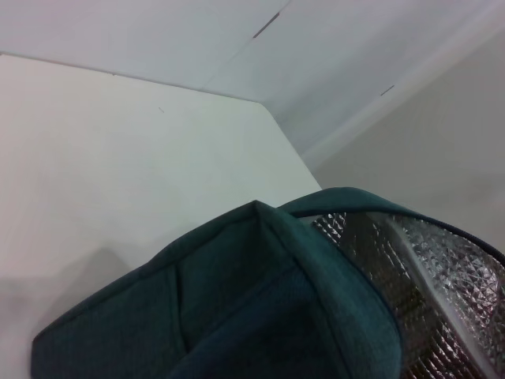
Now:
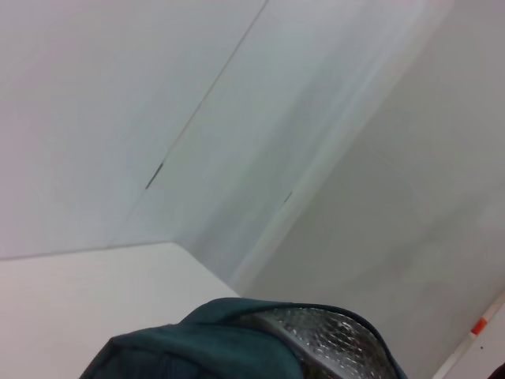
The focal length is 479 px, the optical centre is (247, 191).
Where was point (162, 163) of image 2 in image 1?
[279, 12]
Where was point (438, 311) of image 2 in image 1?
[501, 248]
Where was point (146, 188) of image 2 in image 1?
[253, 37]
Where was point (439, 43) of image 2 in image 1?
out of view
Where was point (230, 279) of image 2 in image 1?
[301, 156]
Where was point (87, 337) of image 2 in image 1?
[166, 176]
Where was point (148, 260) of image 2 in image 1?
[234, 116]
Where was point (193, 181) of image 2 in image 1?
[303, 42]
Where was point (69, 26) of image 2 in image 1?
out of view
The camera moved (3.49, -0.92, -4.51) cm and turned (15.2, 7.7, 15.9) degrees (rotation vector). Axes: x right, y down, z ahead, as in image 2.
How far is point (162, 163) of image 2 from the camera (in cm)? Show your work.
In image 1: (279, 12)
Lens distortion: small
With the camera's turn undone = (279, 12) rotated by (-15.2, -7.7, -15.9) degrees = (184, 152)
Parallax in x = 184 − 162 = 22 px
Pixels from centre = 184 − 247 = -63 px
Depth = (focal length × move right − pixels from centre × move ahead) ÷ parallax = (479 × 3.49 − (-63) × (-4.51)) ÷ 22 = (1671.71 − 284.13) ÷ 22 = 1387.58 ÷ 22 = 63.1 cm
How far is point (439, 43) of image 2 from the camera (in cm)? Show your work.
In image 1: out of view, so can't triangulate
Depth by eye ≈ 136.3 cm
